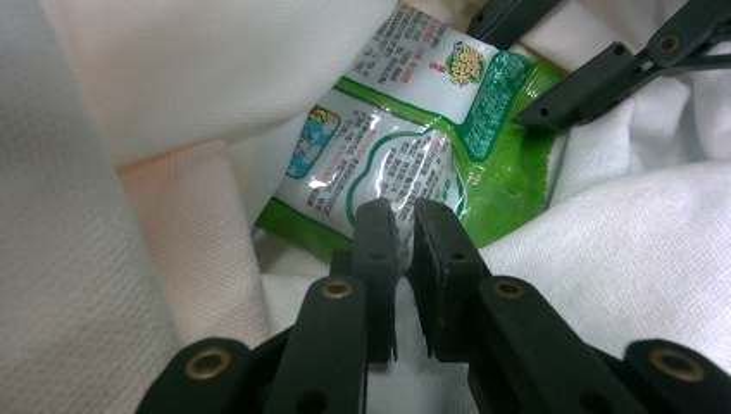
Relative to the camera, the packet at x=406, y=137 sits at a depth of 12.4 cm.
Along the camera's viewing axis, the surface at x=383, y=78 is 13.1 cm out.
Relative to the camera, the surface at x=583, y=144 sits at a depth of 11.9 cm.
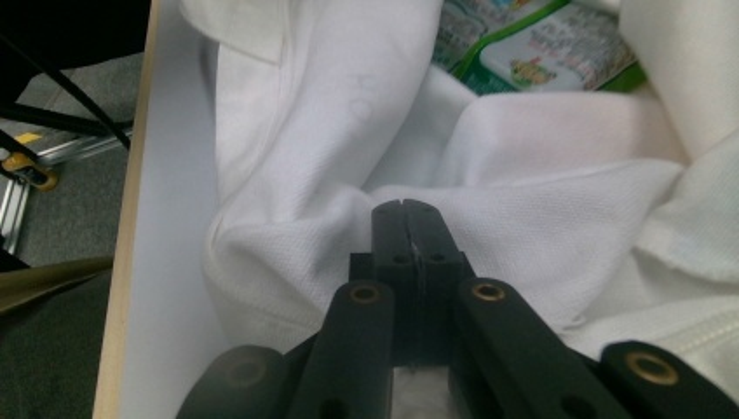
Relative to the camera, the packet at x=558, y=48 sits at a depth of 16.7 cm.
Along the camera's viewing axis, the surface at x=44, y=100 is 141.5 cm out.
Relative to the camera, the surface at x=192, y=53 sits at a depth of 25.9 cm.
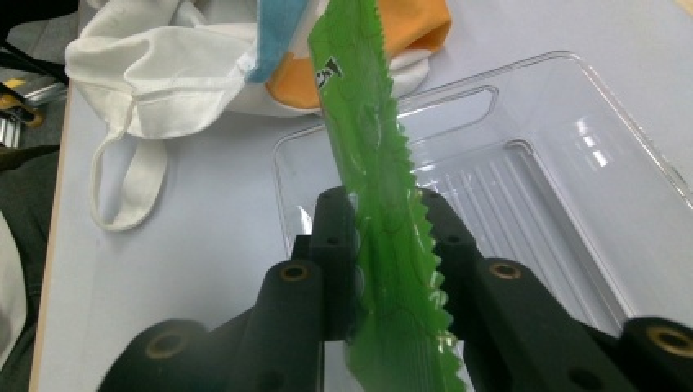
Relative to the camera, the tray at x=572, y=164 sits at a depth of 22.5 cm.
Along the camera's viewing axis, the surface at x=440, y=345 is 6.2 cm out.
Relative to the camera, the surface at x=440, y=126 sits at a depth of 25.2 cm.
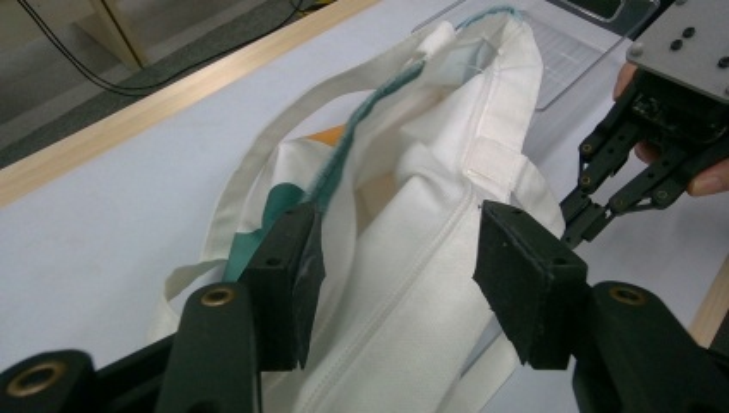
Relative to the camera, the surface at x=97, y=195 sits at a depth of 35.8 cm.
Along the camera's viewing axis, the surface at x=353, y=109 is 42.1 cm out.
Relative to the camera, the surface at x=513, y=224 sits at a depth of 9.0 cm.
